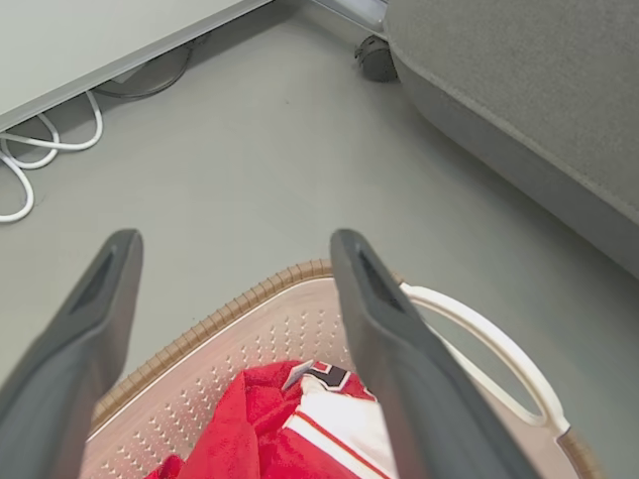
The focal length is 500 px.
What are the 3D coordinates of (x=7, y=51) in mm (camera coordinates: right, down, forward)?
(-306, -185, 438)

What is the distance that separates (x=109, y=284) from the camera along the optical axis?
8.4 cm

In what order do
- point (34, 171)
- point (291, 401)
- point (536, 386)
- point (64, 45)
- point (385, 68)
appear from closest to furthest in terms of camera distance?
point (536, 386), point (291, 401), point (64, 45), point (34, 171), point (385, 68)

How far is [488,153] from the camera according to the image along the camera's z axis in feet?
1.687

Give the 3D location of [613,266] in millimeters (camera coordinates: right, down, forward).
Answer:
(288, 26, 530)

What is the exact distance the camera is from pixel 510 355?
284mm

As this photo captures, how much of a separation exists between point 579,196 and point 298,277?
10.56 inches

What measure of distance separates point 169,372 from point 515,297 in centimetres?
35.1

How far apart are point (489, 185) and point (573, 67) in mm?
210

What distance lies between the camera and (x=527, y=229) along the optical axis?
0.552 m

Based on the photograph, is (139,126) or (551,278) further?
(139,126)

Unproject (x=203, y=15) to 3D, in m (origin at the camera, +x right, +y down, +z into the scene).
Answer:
(-0.144, -0.280, 0.587)

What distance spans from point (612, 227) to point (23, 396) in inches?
18.52

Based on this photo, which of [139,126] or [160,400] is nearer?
[160,400]

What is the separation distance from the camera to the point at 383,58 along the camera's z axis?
646 millimetres

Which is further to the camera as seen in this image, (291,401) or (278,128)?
(278,128)

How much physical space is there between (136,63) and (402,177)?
1.124 feet

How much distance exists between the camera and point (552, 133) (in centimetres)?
42.5

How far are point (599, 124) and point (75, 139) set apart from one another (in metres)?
0.538

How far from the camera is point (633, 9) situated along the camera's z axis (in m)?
0.334

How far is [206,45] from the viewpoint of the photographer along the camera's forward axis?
0.691 metres

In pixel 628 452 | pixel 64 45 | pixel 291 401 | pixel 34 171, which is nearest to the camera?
pixel 291 401

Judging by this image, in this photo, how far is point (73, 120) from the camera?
23.04 inches
